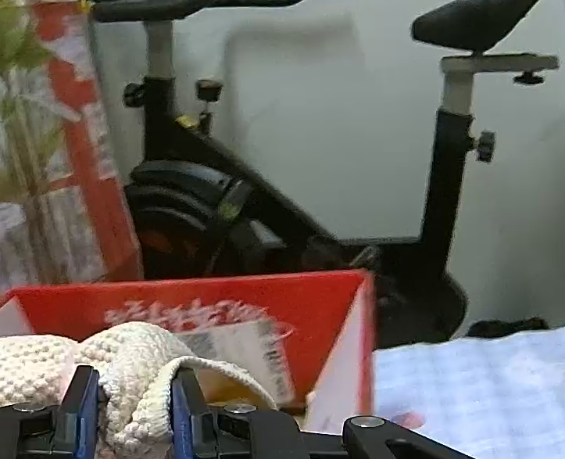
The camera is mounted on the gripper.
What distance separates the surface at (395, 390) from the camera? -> 0.493 meters
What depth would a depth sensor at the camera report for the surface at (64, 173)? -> 0.982 meters
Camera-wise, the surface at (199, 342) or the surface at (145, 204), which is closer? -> the surface at (199, 342)
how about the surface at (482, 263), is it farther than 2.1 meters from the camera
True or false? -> false
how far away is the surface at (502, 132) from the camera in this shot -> 1.189 meters
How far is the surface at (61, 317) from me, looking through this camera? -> 0.469 meters
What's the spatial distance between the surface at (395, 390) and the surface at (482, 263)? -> 0.884 meters
